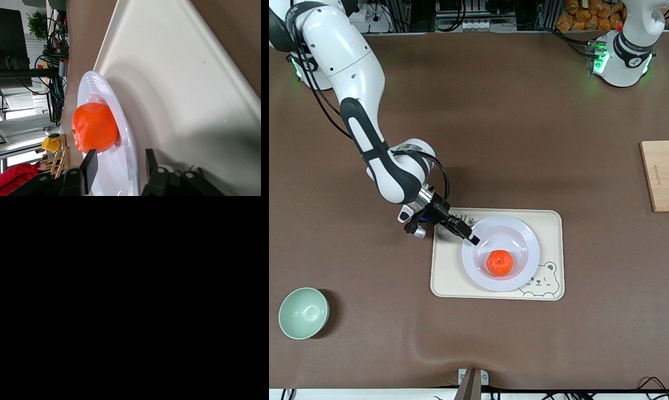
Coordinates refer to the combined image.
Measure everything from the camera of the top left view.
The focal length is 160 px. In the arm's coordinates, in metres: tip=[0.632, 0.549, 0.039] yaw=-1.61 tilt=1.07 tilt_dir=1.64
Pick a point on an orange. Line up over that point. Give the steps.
Orange: pixel (94, 132)
Spot straight below the gripper: (146, 148)
Offset right in the image ≈ -0.060 m
Offset up in the image ≈ 0.005 m
Image right, in the arm's axes = (cos(yaw), sin(yaw)) = (cos(-1.61), sin(-1.61)) = (-0.039, -0.999)
Image up, in the arm's axes = (-sin(yaw), cos(yaw)) = (0.999, -0.039)
Move = offset right · image right + offset up · image up = -0.060 · (-0.039, -0.999) + 0.005 · (0.999, -0.039) = (0.007, 0.060) m
Goal = tip + move = (0.632, 0.549) + (0.007, 0.060) = (0.639, 0.609) m
Length of the move = √(0.007² + 0.060²) = 0.060 m
Already lined up (within 0.02 m)? 0.060 ≥ 0.02, so no
